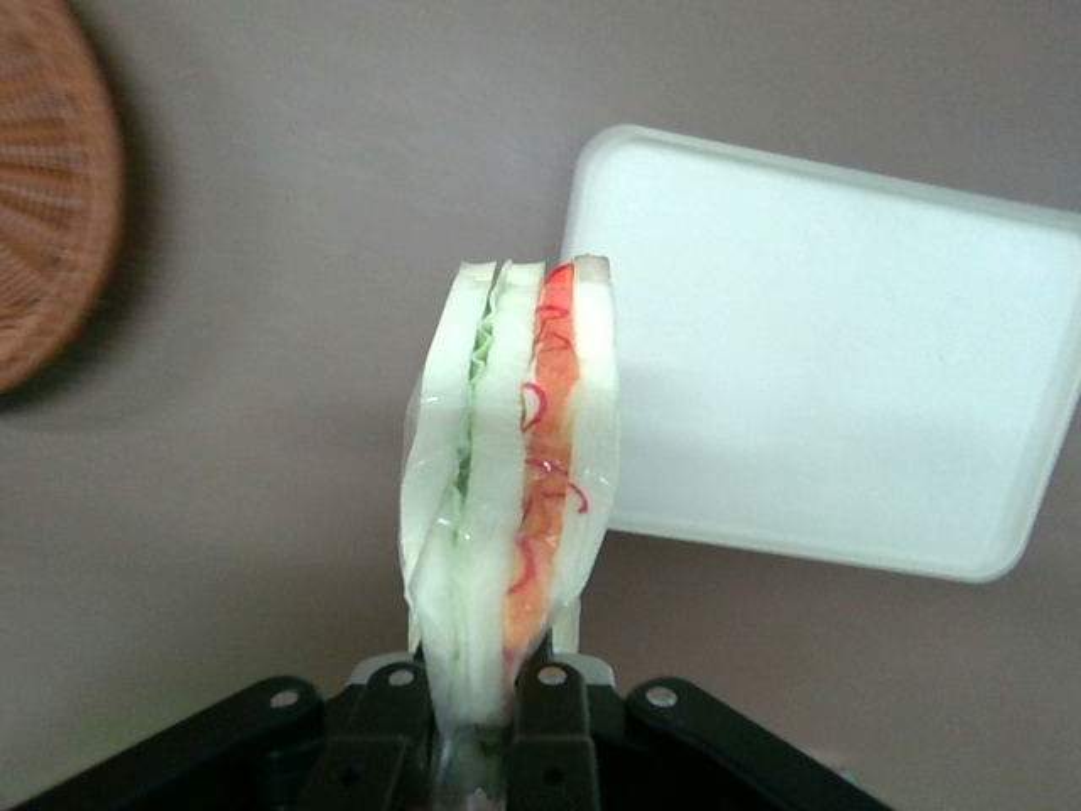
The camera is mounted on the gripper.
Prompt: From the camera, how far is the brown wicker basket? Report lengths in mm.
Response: approx. 390 millimeters

